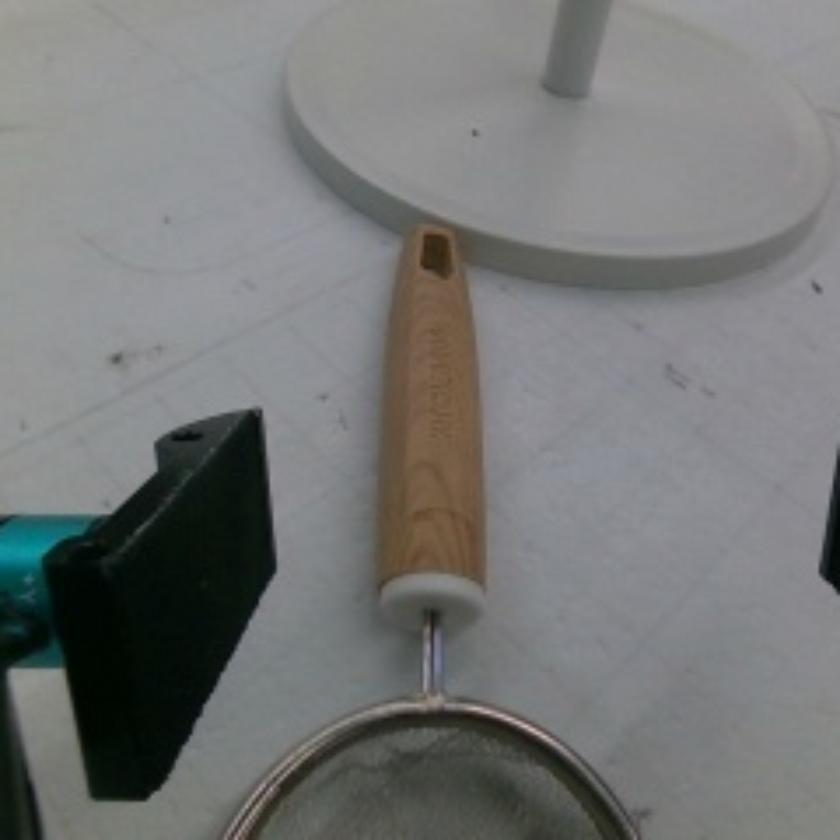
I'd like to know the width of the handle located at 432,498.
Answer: 2.1 cm.
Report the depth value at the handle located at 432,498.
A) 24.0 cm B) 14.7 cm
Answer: B
